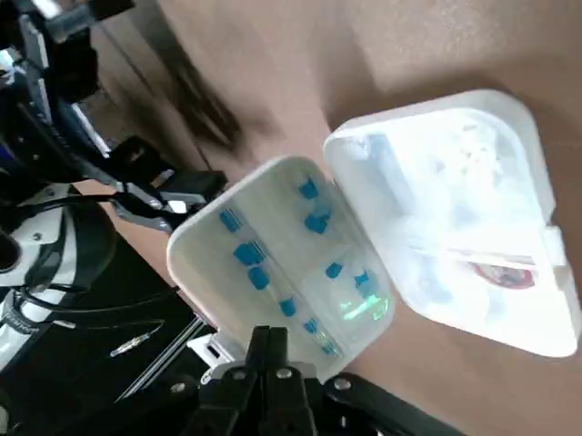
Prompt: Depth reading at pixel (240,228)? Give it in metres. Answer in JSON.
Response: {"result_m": 0.152}

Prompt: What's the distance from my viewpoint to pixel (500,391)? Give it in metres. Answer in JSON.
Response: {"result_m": 0.219}

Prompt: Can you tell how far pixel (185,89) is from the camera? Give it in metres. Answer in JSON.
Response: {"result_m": 0.218}

